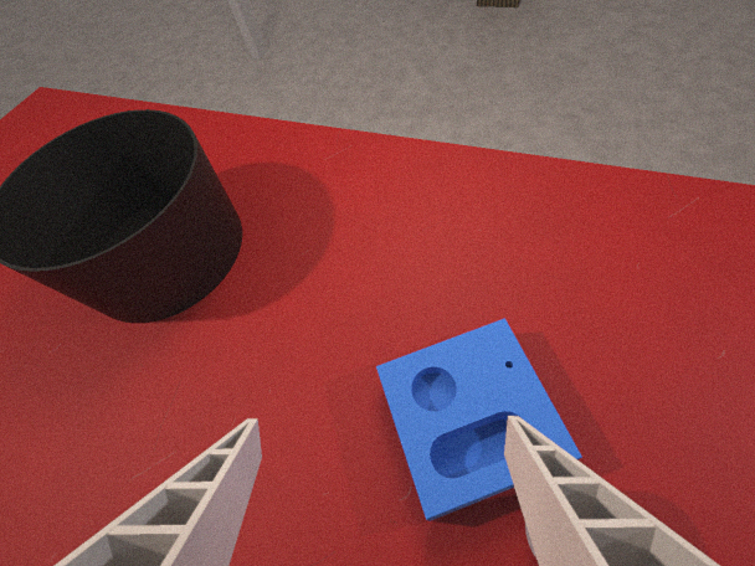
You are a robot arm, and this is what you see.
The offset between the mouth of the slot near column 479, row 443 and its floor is 24 millimeters.
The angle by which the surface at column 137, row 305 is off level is 85°.
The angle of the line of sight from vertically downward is 32°.
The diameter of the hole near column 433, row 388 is 31 millimeters.
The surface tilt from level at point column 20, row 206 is 85°.
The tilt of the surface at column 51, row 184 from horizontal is 85°.
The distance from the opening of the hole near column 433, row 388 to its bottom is 13 millimeters.
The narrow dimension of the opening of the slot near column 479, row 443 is 27 millimeters.
